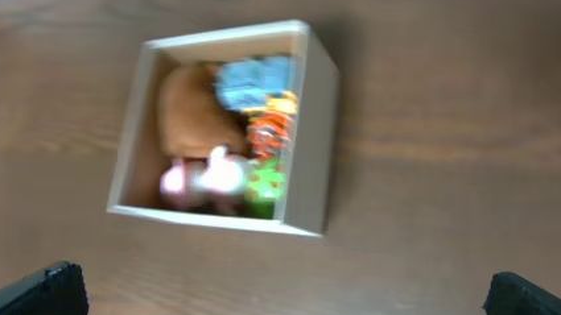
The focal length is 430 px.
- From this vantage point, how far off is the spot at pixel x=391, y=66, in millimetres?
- The depth is 453 mm.
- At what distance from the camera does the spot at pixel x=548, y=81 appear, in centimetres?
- Estimated at 38.5 cm.
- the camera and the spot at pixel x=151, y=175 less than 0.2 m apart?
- No.
